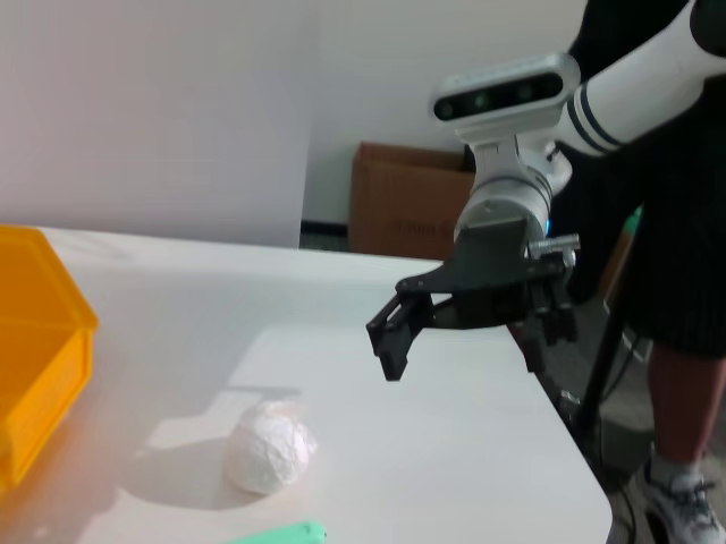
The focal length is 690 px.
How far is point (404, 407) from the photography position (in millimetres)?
509

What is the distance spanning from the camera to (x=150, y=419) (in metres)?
0.460

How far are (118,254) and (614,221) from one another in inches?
34.96

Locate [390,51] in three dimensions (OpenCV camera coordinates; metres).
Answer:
(0.148, -0.943, 2.920)

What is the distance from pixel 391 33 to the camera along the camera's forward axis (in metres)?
2.888

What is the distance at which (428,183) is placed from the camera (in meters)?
2.683

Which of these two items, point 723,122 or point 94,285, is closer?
point 94,285

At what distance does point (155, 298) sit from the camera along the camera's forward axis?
620 millimetres

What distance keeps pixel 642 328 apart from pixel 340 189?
2017 millimetres

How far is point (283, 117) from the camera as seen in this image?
0.754 meters

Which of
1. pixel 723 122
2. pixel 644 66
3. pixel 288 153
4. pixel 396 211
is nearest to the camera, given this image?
pixel 644 66

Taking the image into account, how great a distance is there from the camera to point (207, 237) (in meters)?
0.799

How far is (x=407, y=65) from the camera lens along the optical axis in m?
2.948

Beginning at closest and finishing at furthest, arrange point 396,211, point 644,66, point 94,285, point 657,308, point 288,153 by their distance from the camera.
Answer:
1. point 644,66
2. point 94,285
3. point 288,153
4. point 657,308
5. point 396,211

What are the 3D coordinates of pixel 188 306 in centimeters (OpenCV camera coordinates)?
(-14.7, 2.8, 61.2)

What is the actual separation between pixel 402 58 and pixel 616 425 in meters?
1.725

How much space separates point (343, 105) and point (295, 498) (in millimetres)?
2739

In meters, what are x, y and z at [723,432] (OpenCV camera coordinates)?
(1.020, 0.438, 1.938)

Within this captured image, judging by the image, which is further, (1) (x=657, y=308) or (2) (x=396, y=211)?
(2) (x=396, y=211)

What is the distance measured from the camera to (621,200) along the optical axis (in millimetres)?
1216

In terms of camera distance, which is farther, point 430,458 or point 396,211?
point 396,211

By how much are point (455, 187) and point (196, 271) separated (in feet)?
6.854

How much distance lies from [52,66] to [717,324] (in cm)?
106.4
